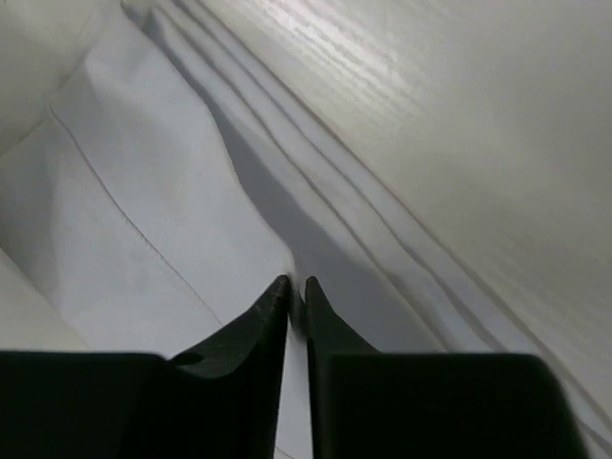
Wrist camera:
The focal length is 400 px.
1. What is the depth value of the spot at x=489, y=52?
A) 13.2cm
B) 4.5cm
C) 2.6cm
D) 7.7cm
A) 13.2cm
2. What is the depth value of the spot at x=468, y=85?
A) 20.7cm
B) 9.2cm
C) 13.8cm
C) 13.8cm
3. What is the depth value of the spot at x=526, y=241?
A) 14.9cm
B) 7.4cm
A) 14.9cm
